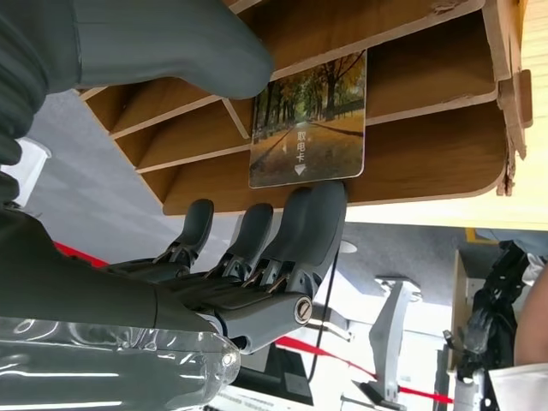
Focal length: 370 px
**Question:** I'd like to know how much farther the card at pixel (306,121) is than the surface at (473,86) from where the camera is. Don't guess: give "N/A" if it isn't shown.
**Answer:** The card at pixel (306,121) is 2.9 centimeters farther back.

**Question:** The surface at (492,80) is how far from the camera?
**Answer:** Roughly 10.0 centimeters.

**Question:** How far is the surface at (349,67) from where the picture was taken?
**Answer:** 12.3 centimeters.

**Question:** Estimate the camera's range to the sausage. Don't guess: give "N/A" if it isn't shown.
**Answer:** N/A

